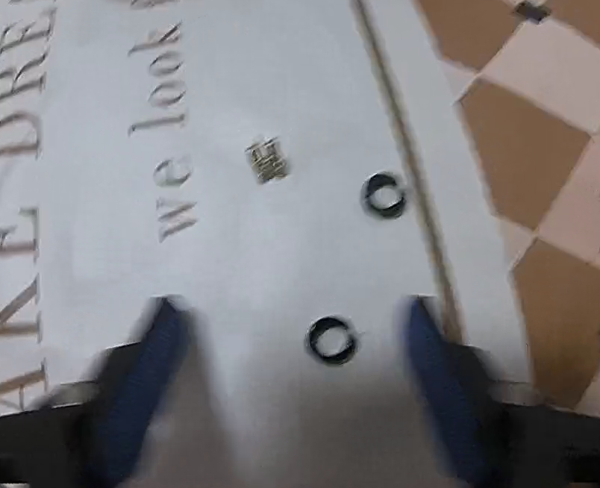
Compute the norm of the vector from pixel x=46, y=57 to pixel x=385, y=201. (in mm) 139 mm
Which would the camera see as farther away: pixel x=176, y=351 or pixel x=447, y=33? Pixel x=447, y=33
Give me the depth of pixel x=47, y=51. (in mm) 149 mm
At what distance from the camera does pixel x=385, y=201 appear, in mm? 136 mm
In this picture, how far from the camera is pixel x=289, y=266, in mm? 132 mm
